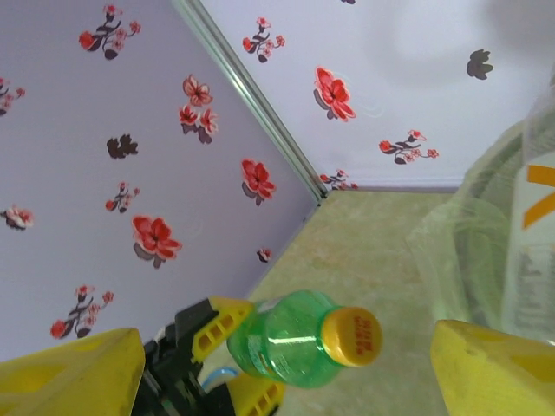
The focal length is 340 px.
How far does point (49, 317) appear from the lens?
1.953 ft

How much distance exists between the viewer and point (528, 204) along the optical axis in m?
0.167

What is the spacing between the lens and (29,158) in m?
0.565

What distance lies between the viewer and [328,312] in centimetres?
18.9

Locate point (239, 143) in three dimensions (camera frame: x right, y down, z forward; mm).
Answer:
(-94, -153, 796)

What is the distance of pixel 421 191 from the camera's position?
668mm

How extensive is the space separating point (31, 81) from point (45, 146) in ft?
0.359

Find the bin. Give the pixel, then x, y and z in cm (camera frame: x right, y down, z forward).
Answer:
[473, 235], at (10.7, 1.5, 18.7)

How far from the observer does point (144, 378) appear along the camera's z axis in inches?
9.13

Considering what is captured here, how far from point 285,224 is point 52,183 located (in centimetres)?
51.8

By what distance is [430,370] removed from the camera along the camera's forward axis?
16.45 inches

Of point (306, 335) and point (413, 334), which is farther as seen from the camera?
point (413, 334)

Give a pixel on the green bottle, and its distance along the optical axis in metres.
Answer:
[290,339], 0.198 metres

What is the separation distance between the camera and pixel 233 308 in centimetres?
26.7

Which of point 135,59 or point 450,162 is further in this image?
point 135,59

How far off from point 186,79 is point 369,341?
2.238ft

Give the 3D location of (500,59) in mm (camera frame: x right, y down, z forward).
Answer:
(284, -192, 430)

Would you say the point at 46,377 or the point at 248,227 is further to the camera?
the point at 248,227

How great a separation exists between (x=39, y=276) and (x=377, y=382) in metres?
0.578
